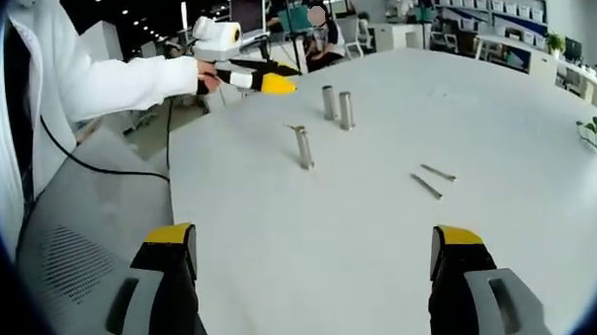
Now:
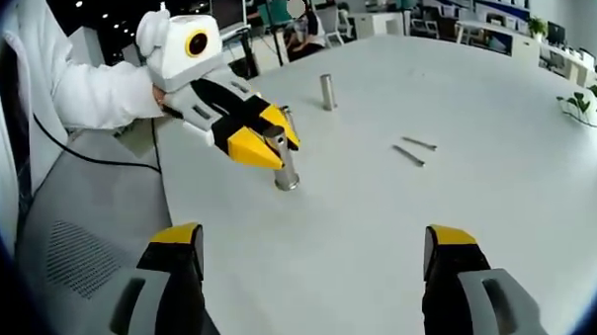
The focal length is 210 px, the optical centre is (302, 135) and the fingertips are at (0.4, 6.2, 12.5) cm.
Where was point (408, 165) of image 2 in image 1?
[426, 196]
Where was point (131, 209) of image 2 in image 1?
[134, 218]
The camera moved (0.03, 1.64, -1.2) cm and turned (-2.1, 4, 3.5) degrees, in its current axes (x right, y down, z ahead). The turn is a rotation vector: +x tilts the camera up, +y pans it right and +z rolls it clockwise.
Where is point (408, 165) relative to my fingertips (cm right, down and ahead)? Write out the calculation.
Match in image 1: (426, 196)
Lens distortion: too large to triangulate
Depth by eye ≈ 22.8 cm
Right of the camera ≈ 12.8 cm
Down from the camera ≈ 3.6 cm
Offset = (right, down, depth) - fingertips = (12.8, 3.6, 22.8) - (0.4, 6.2, 12.5) = (12.4, -2.6, 10.3) cm
Would closing now pinch that exact spot? no
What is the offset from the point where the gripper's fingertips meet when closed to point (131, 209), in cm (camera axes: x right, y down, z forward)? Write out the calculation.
Match in image 1: (134, 218)
Lens distortion: too large to triangulate
Depth by eye ≈ 20.6 cm
Right of the camera ≈ -24.0 cm
Down from the camera ≈ 10.4 cm
Offset = (right, down, depth) - fingertips = (-24.0, 10.4, 20.6) - (0.4, 6.2, 12.5) = (-24.4, 4.2, 8.1) cm
Would closing now pinch that exact spot? no
